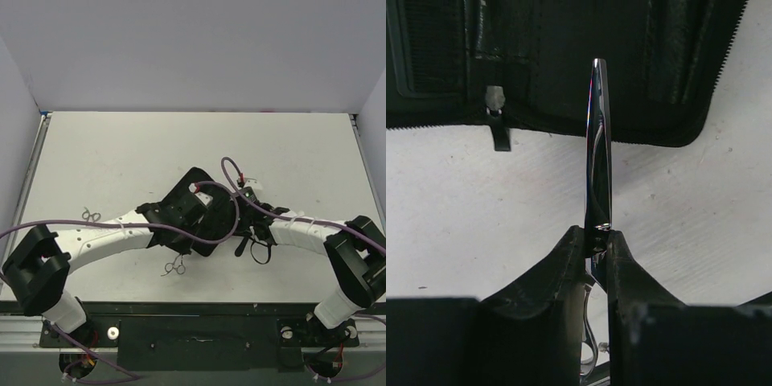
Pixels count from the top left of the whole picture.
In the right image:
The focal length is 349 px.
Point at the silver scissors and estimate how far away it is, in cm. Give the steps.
Pixel: (597, 161)
Edge pixels: (584, 220), (610, 220)
Apparent size = 610 - 584 = 26 px
Real size ≈ 1.0 cm
Distance from the camera = focal length · real size / apparent size = 349 · 1.0 / 26 = 13.4 cm
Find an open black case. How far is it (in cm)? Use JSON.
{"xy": [512, 65], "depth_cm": 16.7}
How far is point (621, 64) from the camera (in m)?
0.17
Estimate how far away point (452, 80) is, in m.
0.16
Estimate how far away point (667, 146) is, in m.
0.20
